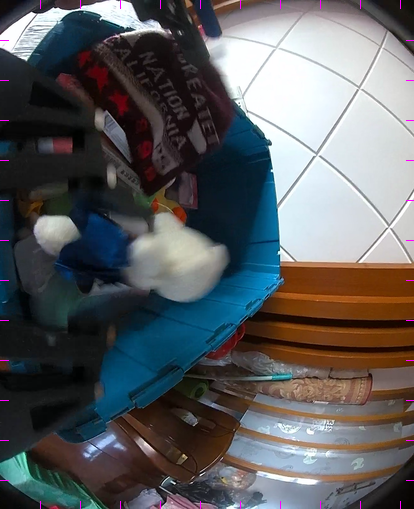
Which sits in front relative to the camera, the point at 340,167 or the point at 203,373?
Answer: The point at 340,167.
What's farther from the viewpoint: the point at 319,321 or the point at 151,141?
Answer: The point at 319,321.
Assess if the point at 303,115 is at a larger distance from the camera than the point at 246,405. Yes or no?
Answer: No.
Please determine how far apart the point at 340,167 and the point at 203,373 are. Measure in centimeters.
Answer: About 130.4 cm.
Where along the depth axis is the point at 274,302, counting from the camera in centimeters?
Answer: About 75.2 cm.
